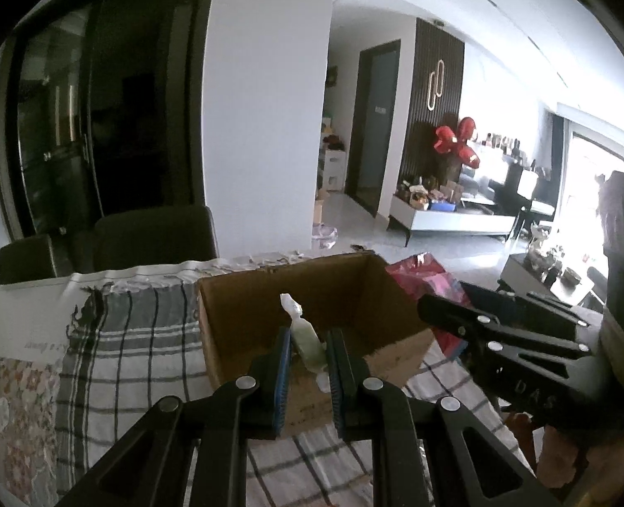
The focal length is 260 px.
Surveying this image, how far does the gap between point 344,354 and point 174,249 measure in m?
0.593

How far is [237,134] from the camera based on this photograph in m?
1.090

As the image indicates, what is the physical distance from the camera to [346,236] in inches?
92.21

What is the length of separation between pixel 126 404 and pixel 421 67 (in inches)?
109.23

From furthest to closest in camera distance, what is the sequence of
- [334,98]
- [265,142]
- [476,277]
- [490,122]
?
[334,98] → [490,122] → [476,277] → [265,142]

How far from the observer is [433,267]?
0.551ft

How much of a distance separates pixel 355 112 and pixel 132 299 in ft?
10.871

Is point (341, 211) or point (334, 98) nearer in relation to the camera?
point (341, 211)

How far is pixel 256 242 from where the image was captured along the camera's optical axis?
141.7 centimetres

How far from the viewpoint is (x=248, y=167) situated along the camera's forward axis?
3.908 feet

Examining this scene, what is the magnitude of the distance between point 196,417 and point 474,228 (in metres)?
3.051

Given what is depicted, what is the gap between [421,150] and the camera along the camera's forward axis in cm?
220.8

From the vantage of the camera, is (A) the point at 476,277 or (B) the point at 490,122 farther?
(B) the point at 490,122

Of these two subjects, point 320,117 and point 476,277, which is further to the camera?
point 476,277

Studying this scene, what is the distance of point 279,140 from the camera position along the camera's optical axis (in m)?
1.171

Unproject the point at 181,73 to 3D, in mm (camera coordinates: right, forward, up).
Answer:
(-645, 915, 917)

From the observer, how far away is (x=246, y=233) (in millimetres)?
1366

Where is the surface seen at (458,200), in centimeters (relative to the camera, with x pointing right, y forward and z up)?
(151.9, 229.7, 56.9)

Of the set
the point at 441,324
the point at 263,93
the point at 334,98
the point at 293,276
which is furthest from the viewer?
the point at 334,98

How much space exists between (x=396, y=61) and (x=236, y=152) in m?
2.202

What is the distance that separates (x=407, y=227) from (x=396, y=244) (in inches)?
7.86

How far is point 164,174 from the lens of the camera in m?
1.232

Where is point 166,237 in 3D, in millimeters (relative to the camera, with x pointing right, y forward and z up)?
(-362, 559, 45)
